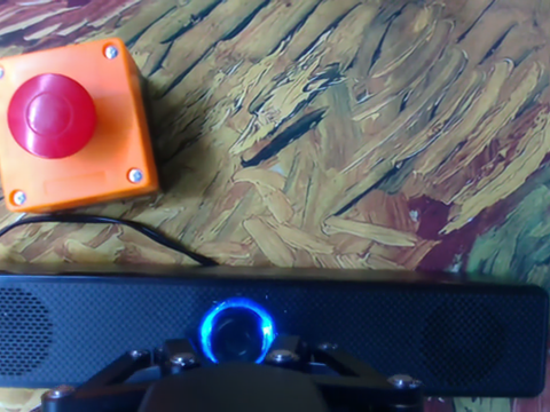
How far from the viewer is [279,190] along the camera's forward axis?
32.4cm

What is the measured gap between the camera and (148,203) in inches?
12.49

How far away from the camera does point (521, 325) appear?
0.896 feet

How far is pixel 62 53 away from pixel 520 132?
10.84 inches

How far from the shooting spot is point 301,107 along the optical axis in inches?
12.89

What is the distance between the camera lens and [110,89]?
0.840 ft

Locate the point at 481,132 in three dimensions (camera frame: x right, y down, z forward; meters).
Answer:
(0.129, -0.046, 0.335)

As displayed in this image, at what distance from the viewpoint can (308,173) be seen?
12.85 inches

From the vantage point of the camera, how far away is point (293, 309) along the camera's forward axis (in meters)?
0.267

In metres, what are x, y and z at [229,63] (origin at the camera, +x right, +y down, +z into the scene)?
(-0.029, -0.090, 0.324)

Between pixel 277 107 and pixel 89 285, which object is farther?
pixel 277 107

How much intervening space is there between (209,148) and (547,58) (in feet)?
0.728

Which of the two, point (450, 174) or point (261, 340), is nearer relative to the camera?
point (261, 340)

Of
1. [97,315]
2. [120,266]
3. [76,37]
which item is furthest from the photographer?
[76,37]

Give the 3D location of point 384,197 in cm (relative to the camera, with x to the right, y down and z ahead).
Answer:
(6.8, -0.5, 32.8)

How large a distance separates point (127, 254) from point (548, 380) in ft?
0.889

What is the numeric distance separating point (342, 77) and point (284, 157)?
6.3 cm

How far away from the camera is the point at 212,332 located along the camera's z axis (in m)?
0.261

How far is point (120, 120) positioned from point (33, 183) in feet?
0.176

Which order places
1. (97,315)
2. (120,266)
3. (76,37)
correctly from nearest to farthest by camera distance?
(97,315), (120,266), (76,37)

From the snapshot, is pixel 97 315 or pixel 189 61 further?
pixel 189 61

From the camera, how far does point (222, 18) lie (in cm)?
32.6

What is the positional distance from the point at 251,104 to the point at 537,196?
18.8cm
